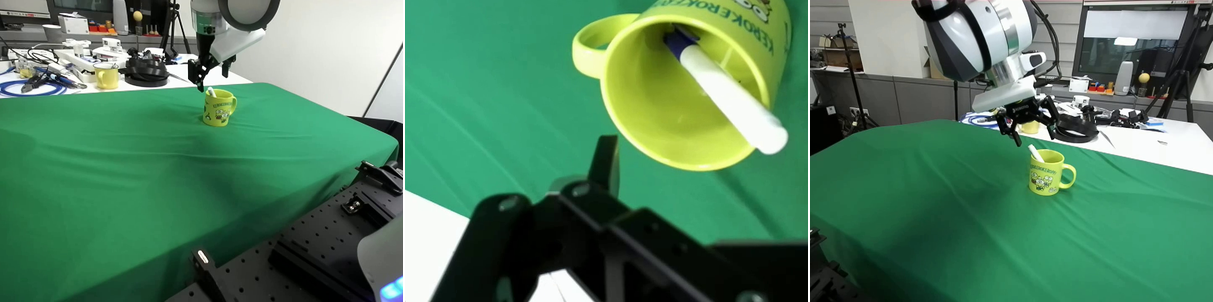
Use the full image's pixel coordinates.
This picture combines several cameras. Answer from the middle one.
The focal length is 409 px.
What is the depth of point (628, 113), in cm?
22.9
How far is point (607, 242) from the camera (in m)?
0.094
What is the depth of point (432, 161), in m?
0.507
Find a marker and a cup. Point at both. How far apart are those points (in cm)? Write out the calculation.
Marker: pixel (727, 96), depth ≈ 19.0 cm
Cup: pixel (658, 101), depth ≈ 25.0 cm
Gap across the image ≈ 3.2 cm
Depth gap = 25.0 - 19.0 = 6.0 cm
Distance = √(gap across the image² + depth gap²) = √(3.2² + 6.0²) = 6.8 cm
